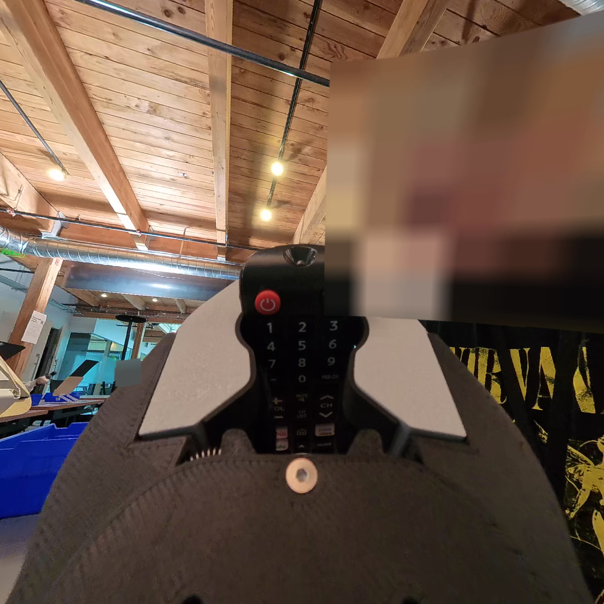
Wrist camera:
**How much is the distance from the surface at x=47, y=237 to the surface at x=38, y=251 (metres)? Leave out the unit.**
0.48

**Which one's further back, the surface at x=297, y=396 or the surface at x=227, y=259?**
surface at x=227, y=259

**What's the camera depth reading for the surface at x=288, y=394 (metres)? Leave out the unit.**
0.11

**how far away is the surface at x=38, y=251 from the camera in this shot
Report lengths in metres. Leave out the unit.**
3.51

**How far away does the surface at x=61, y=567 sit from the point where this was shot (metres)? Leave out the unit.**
0.04

